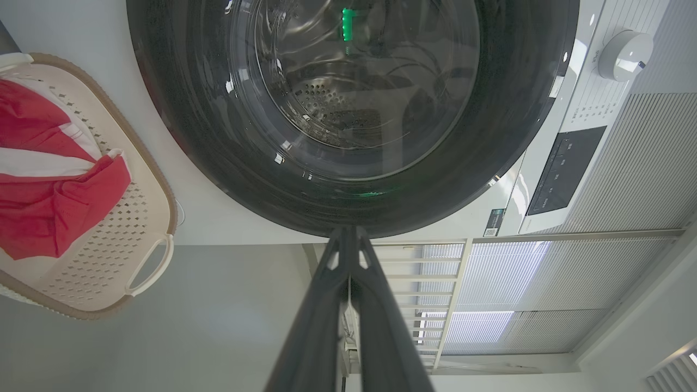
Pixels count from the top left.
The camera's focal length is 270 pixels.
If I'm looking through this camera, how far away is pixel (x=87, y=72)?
33.8cm

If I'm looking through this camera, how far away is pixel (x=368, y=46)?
36.1cm

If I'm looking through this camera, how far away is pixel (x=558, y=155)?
39.0cm

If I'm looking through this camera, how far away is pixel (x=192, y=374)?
62.3cm

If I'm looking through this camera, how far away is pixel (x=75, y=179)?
31.1cm

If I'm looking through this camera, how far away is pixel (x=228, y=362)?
78.3cm

